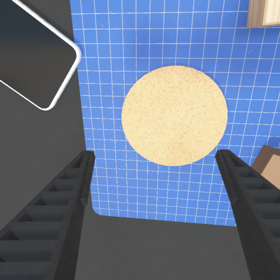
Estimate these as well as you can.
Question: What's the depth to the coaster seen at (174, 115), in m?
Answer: 0.205 m

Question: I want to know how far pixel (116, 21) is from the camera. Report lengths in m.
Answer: 0.183 m

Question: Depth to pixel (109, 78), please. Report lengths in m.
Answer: 0.202 m

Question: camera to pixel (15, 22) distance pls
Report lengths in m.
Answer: 0.184 m

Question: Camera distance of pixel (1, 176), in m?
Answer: 0.263 m

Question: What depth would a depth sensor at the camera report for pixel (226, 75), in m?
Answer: 0.190 m

